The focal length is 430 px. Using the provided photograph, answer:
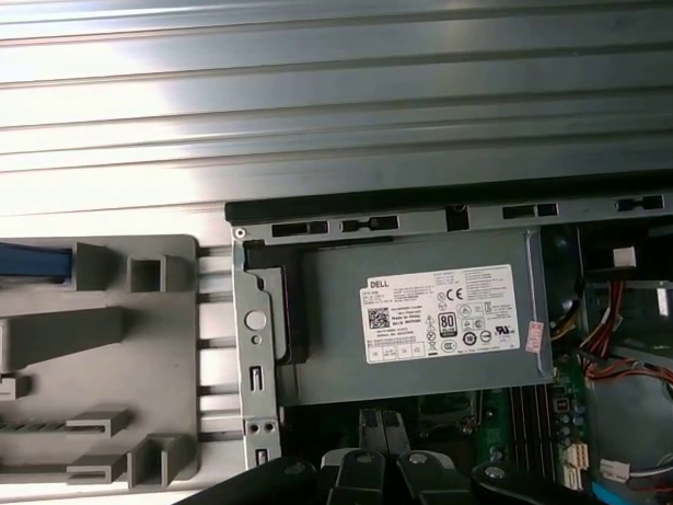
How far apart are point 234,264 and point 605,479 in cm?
36.0

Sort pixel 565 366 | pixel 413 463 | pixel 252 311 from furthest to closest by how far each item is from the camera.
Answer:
pixel 565 366 → pixel 252 311 → pixel 413 463

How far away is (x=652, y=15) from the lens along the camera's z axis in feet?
1.26

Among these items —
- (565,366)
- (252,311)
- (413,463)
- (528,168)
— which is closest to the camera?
(413,463)

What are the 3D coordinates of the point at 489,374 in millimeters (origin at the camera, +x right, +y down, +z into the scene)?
(77, 61, 214)

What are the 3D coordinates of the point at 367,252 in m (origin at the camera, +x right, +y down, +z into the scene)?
(0.015, 0.000, 0.217)

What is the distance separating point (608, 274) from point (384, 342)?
0.12m

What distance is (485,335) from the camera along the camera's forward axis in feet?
0.70

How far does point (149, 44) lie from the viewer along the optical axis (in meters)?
0.39

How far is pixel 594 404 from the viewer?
360 mm

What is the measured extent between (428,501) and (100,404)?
353mm

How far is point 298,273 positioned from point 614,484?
1.118 feet

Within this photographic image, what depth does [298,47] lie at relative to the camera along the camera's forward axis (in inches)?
15.11

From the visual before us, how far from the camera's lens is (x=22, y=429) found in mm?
346

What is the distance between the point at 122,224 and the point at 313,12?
251 millimetres

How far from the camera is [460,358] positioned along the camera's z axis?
21.4 centimetres

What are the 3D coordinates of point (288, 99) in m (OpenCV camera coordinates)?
(-0.042, -0.134, 0.381)

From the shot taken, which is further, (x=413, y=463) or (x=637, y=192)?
(x=637, y=192)

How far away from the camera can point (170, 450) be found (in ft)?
1.08

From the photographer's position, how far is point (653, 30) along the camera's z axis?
384mm

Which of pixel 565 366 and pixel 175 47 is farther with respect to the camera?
pixel 175 47

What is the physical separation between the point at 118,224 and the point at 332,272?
249 millimetres
